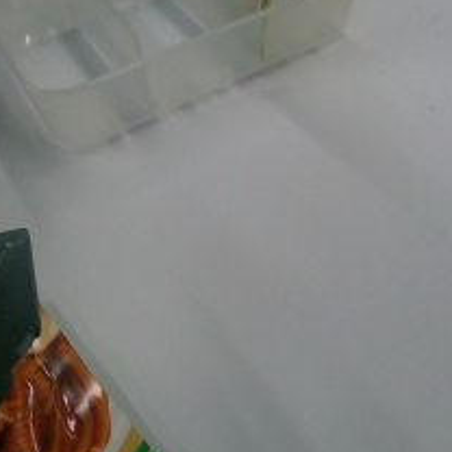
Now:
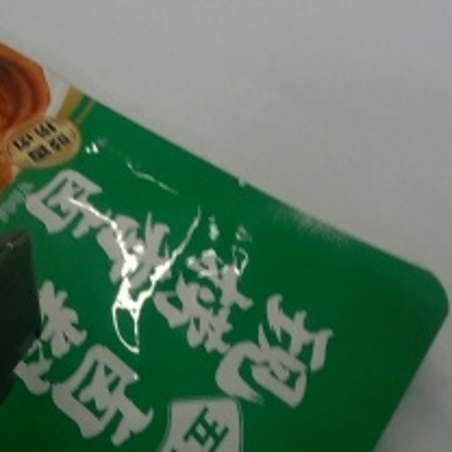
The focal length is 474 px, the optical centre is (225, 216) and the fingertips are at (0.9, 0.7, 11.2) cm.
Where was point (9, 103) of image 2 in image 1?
[70, 435]
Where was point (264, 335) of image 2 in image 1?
out of view
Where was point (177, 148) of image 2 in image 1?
out of view
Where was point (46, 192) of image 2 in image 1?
out of view
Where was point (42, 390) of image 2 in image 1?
out of view
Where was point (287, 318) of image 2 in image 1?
out of view
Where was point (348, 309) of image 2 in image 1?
out of view
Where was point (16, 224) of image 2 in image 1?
out of view
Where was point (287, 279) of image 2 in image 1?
out of view
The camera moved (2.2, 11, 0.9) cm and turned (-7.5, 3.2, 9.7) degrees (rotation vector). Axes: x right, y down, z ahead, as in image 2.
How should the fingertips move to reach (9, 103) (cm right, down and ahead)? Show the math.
In image 1: (70, 435)
Lens distortion: small
Corrected for the turn = (70, 435) rotated by (7.5, -3.2, -9.7) degrees = (82, 391)
Parallax in y = 391 - 103 = 288 px
Pixels from centre = 391 - 216 = 175 px
Depth = (focal length * move down - pixels from centre * move ahead) / parallax = (474 * 11 - 175 * 0.9) / 288 = (5214 - 157.5) / 288 = 5056.5 / 288 = 17.6 cm
Right of the camera = (x - centre x) * depth / focal length = (9 - 225) * 17.6 / 474 = -8.0 cm
Down from the camera = (y - centre y) * depth / focal length = (103 - 216) * 17.6 / 474 = -4.2 cm
Offset = (right, down, depth) - fingertips = (-8.0, -4.2, 17.6) - (0.9, 0.7, 11.2) = (-8.9, -4.9, 6.4) cm
Is that point where the fingertips would close? no
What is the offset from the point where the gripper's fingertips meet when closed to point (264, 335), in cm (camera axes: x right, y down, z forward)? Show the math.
In image 1: out of view, so can't triangulate
Depth ≈ 12.6 cm
Right of the camera = (x - centre x) * depth / focal length = (264 - 225) * 12.6 / 474 = 1.0 cm
Down from the camera = (y - centre y) * depth / focal length = (335 - 216) * 12.6 / 474 = 3.2 cm
Offset = (right, down, depth) - fingertips = (1.0, 3.2, 12.6) - (0.9, 0.7, 11.2) = (0.1, 2.5, 1.4) cm
Is that point where the fingertips would close? no
